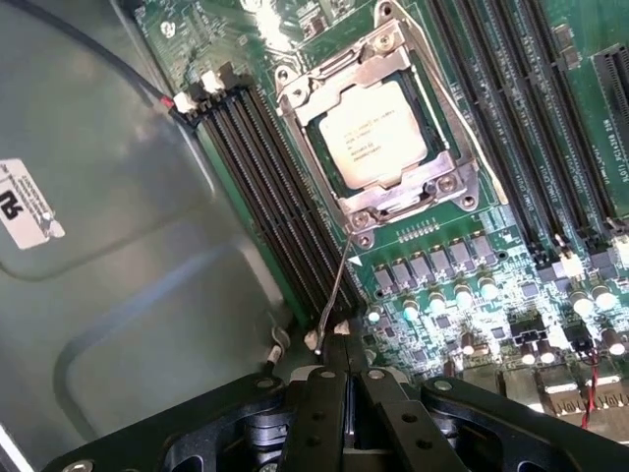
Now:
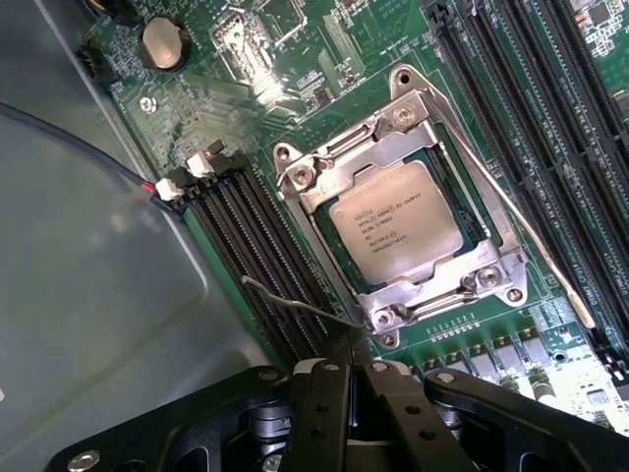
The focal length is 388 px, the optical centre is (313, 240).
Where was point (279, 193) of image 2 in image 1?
[278, 109]
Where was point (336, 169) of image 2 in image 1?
[326, 88]
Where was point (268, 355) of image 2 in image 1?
[264, 256]
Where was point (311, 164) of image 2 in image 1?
[305, 84]
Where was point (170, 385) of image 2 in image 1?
[183, 260]
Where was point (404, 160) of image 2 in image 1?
[382, 81]
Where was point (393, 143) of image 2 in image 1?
[374, 65]
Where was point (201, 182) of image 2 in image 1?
[213, 97]
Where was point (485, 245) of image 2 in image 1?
[444, 155]
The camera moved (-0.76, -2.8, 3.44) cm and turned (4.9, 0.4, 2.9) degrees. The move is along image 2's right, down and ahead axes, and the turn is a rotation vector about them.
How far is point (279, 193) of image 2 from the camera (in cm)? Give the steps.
Same point in image 1: (278, 109)
Lens distortion: small
Corrected for the turn = (278, 109) rotated by (-4.9, -0.4, -2.9) degrees = (271, 147)
Disparity in y = 147 - 193 = -46 px
Pixels from centre = 147 - 240 = -93 px
Depth = (focal length * move down - pixels from centre * move ahead) / disparity = (388 * (-2.8) - (-93) * 3.44) / (-46) = (-1086.4 - (-319.92)) / (-46) = -766.48 / (-46) = 16.7 cm
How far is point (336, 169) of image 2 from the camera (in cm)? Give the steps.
Same point in image 1: (326, 88)
Lens distortion: small
Corrected for the turn = (326, 88) rotated by (-4.9, -0.4, -2.9) degrees = (316, 125)
Disparity in y = 125 - 169 = -44 px
Pixels from centre = 125 - 240 = -115 px
Depth = (focal length * move down - pixels from centre * move ahead) / disparity = (388 * (-2.8) - (-115) * 3.44) / (-44) = (-1086.4 - (-395.6)) / (-44) = -690.8 / (-44) = 15.7 cm
